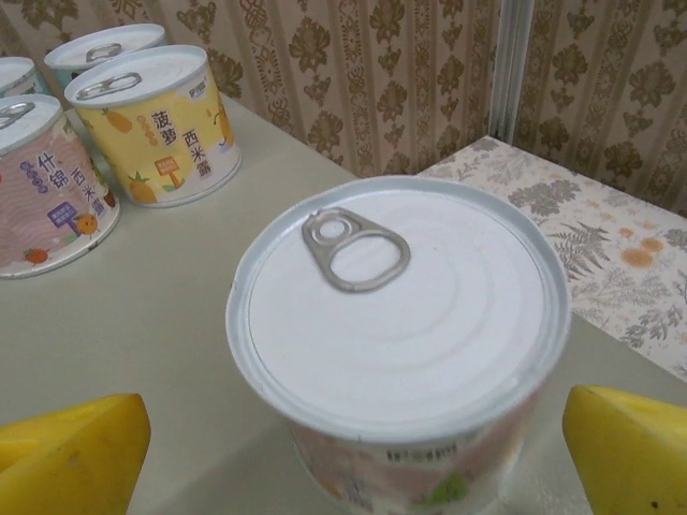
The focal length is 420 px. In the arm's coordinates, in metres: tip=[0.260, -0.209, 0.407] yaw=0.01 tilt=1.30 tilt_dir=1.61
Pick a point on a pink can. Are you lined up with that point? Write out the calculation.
Pink can: pixel (397, 323)
Where the gripper would land if it went straight down: (355, 411)
Gap right in the picture ≈ 0.011 m
Gap up in the picture ≈ 0.007 m
Picture right, in the arm's axes = (cos(yaw), sin(yaw)) = (cos(0.01), sin(0.01)) = (1.000, 0.010)
Picture up, in the arm's axes = (-sin(yaw), cos(yaw)) = (-0.010, 1.000)
Move = gap right × picture right + gap up × picture up = 0.011 × (1.000, 0.010) + 0.007 × (-0.010, 1.000) = (0.011, 0.007) m
Target = tip + move = (0.260, -0.209) + (0.011, 0.007) = (0.271, -0.202) m
Distance to move = √(0.011² + 0.007²) = 0.013 m
Lined up (within 0.02 m)? 0.013 < 0.02, so yes
